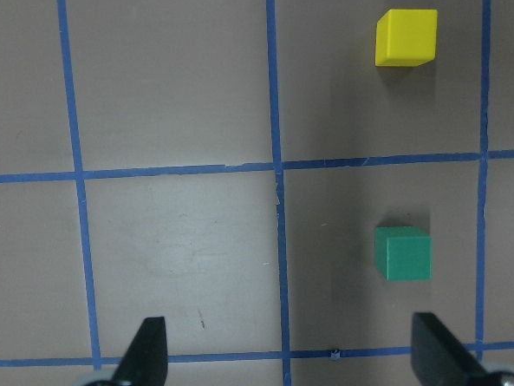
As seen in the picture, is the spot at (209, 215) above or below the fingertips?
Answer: In the picture, the spot at (209, 215) is above the fingertips.
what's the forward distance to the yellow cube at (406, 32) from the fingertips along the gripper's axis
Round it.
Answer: About 11 inches along the axis.
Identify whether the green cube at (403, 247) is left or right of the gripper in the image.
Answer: I'm going with right.
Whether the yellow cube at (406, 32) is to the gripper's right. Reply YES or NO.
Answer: YES.
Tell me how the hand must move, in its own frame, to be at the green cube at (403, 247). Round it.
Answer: It's 6 inches right, 2 inches down and 11 inches forward in the gripper's frame.
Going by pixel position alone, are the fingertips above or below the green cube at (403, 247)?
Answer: In the photo, the fingertips are below the green cube at (403, 247).
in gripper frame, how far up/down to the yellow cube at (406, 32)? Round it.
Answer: You'd move 7 inches up.
